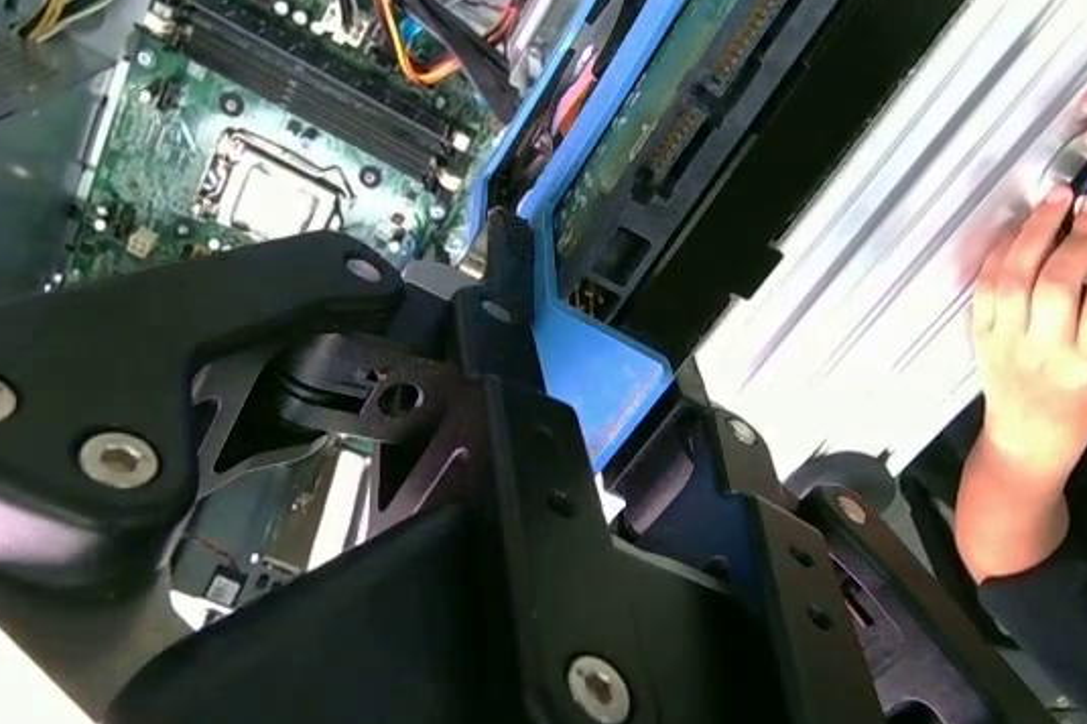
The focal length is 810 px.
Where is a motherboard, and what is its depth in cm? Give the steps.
Pixel: (265, 118)
Edge pixels: (114, 87), (459, 197)
Size in the image = √((459 − 114)² + (197 − 87)²) = 362 px
Physical size ≈ 17.6 cm
Depth = focal length × physical size ÷ size in the image = 810 × 17.6 ÷ 362 = 39.4 cm
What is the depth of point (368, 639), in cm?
6.6
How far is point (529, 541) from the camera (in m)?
0.075
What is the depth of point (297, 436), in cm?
10.5
